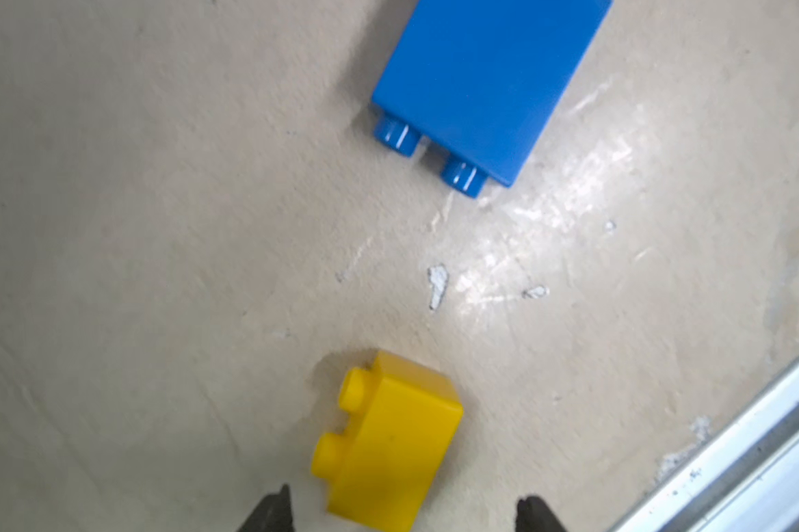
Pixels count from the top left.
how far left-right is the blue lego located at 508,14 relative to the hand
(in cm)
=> 2 centimeters right.
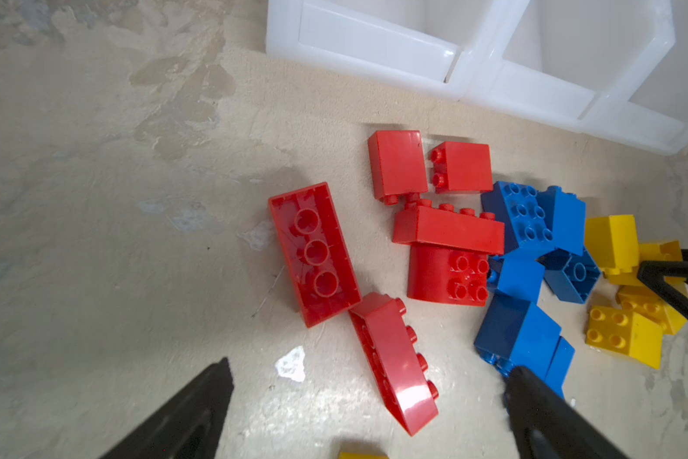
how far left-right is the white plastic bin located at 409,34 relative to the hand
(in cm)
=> 2 centimeters right.
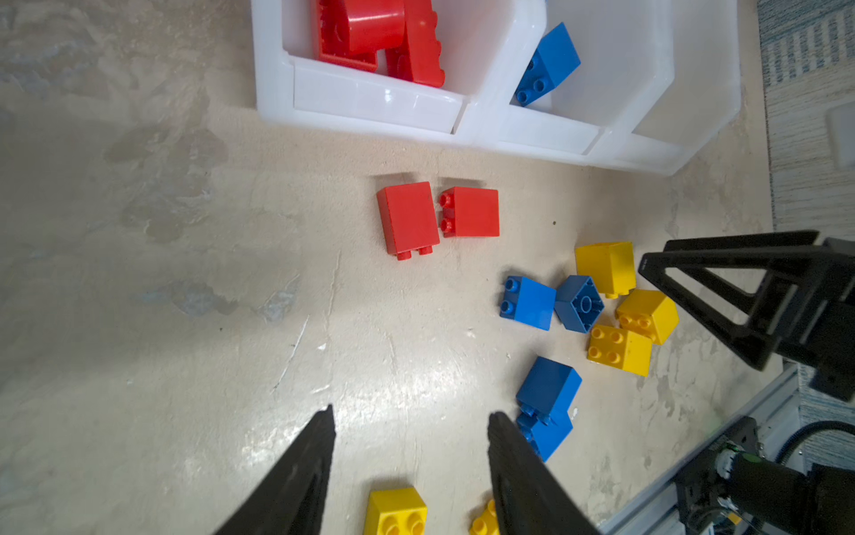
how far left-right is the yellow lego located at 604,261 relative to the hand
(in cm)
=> 16 centimeters right.
